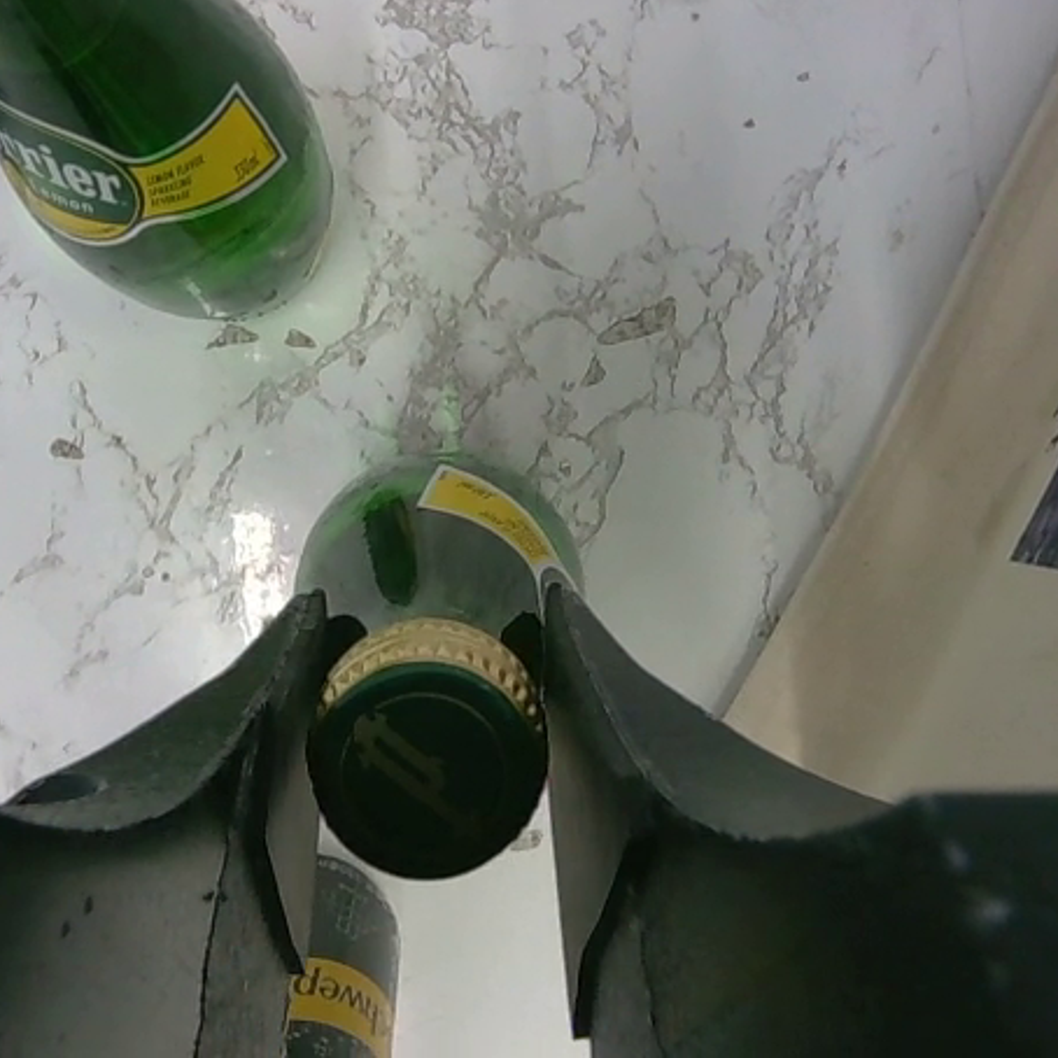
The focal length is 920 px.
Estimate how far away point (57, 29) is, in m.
0.128
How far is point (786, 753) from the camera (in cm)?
28.1
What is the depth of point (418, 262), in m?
0.283
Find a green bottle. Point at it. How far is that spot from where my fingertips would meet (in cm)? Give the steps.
Where the fingertips would meet: at (438, 617), depth ≈ 14.9 cm
Green bottle: at (147, 120), depth ≈ 15.2 cm
Forward = object depth - fingertip depth = 15.2 - 14.9 = 0.3 cm
Right of the fingertips ≈ -4.9 cm
Down from the fingertips ≈ -8.3 cm
Distance = sqrt(forward^2 + right^2 + down^2) = sqrt(0.3^2 + (-4.9)^2 + (-8.3)^2) = 9.6 cm
